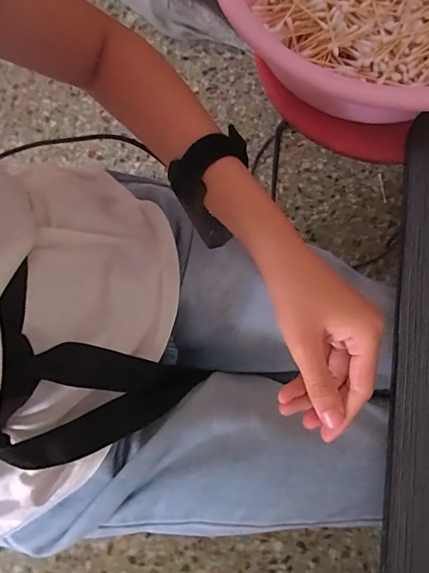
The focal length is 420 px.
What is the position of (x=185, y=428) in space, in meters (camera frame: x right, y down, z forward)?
(-0.020, 0.119, 0.379)

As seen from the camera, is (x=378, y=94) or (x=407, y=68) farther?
(x=407, y=68)

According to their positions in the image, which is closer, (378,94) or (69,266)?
(378,94)

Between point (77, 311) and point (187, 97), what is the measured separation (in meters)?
0.193

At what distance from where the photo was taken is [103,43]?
0.302 meters

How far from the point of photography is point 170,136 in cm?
31.8

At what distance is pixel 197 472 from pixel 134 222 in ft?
0.749

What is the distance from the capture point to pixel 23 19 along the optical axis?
0.940 feet

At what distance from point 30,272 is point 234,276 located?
0.557 ft

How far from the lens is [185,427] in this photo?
380 mm

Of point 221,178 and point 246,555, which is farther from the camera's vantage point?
point 246,555

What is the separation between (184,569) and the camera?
0.785 meters

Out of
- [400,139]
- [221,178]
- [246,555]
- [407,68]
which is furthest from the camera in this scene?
[246,555]

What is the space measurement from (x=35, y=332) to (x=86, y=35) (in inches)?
8.67

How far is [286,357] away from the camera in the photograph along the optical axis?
1.313 ft

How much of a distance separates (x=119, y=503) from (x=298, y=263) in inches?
10.15

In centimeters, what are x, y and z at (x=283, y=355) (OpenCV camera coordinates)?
(7.0, 6.4, 40.1)

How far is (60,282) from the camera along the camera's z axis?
36.7cm

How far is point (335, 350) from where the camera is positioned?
0.945 feet

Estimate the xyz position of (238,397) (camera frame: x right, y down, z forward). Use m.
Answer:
(0.027, 0.101, 0.401)

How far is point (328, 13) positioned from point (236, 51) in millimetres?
671

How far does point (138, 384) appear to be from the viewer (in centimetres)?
37.2

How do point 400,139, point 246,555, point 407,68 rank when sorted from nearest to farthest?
point 407,68
point 400,139
point 246,555
